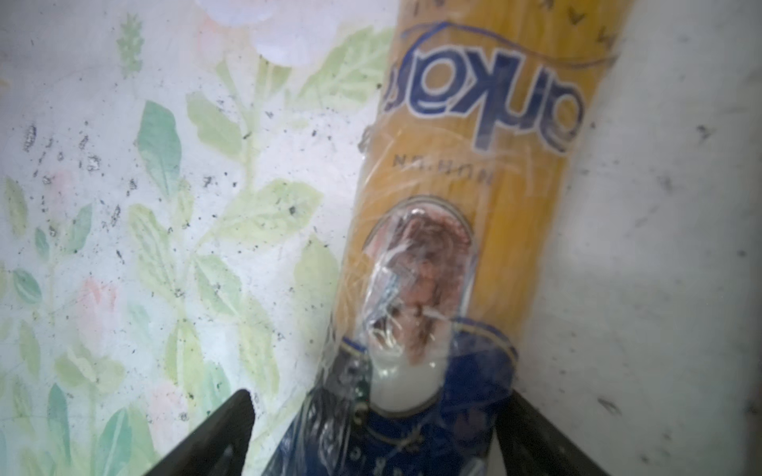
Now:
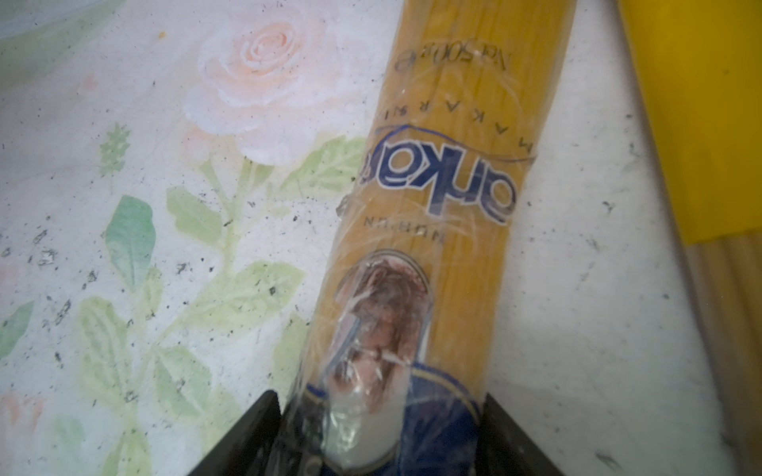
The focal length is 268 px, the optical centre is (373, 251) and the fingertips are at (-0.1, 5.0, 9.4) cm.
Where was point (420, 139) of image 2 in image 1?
[463, 43]
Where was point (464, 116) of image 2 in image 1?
[525, 2]
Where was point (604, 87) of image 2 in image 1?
out of view
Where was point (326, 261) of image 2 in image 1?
[349, 197]
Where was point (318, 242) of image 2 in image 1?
[338, 162]
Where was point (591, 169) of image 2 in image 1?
[695, 78]
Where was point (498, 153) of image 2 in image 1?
[568, 56]
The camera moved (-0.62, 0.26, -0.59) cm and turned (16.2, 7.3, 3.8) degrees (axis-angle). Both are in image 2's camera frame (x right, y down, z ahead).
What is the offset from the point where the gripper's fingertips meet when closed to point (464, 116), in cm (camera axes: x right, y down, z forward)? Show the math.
Same point in image 1: (525, 2)
Lens distortion: small, but non-square pixels can throw off triangulation
Depth ≈ 8.8 cm
Right of the camera ≈ 3.0 cm
Down from the camera ≈ -4.2 cm
From the fingertips = (right, down, depth) − fingertips = (3.0, -4.2, 8.8) − (-0.1, 5.0, 9.4) = (3.1, -9.2, -0.6) cm
Between the fingers? no
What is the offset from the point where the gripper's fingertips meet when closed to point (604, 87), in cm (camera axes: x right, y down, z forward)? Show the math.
Same point in image 1: out of view, so can't triangulate
Depth ≈ 11.7 cm
Right of the camera ≈ 10.1 cm
Down from the camera ≈ -6.7 cm
From the fingertips = (right, down, depth) − fingertips = (10.1, -6.7, 11.7) − (-0.1, 5.0, 9.4) = (10.2, -11.7, 2.3) cm
Between the fingers? no
